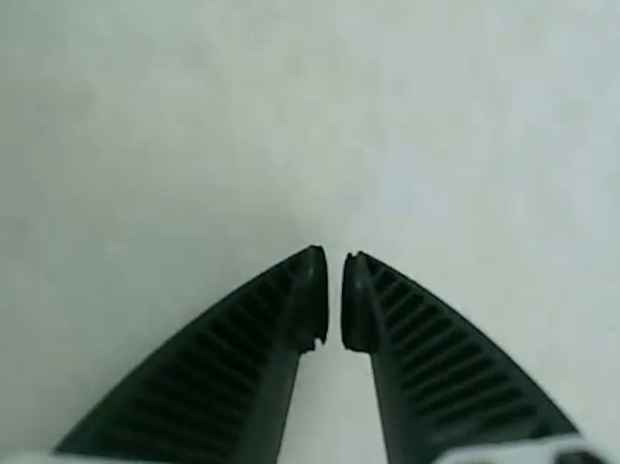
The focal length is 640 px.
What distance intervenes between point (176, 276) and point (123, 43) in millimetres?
59

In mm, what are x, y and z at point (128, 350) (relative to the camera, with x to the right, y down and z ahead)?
(-43, 28, 163)

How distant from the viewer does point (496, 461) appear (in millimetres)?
79

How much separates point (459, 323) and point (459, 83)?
0.085 m

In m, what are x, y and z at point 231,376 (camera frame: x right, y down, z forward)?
(-0.012, 0.022, 0.102)

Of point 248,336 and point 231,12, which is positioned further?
point 231,12

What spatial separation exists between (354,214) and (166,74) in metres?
0.059

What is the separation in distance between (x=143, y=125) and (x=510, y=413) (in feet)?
0.371

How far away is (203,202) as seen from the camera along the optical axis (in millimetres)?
164

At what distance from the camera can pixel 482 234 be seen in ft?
0.565

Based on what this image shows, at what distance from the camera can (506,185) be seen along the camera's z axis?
0.567 ft

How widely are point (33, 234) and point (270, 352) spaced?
8.2 centimetres

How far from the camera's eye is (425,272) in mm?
170

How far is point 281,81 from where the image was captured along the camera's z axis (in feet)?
0.543

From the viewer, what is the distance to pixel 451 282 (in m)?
0.171

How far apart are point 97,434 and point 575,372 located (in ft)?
0.436

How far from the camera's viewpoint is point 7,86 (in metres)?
0.162

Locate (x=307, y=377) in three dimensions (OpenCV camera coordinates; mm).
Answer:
(-1, 37, 167)

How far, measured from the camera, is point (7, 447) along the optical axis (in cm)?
16.1

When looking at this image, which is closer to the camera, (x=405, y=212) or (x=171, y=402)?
(x=171, y=402)
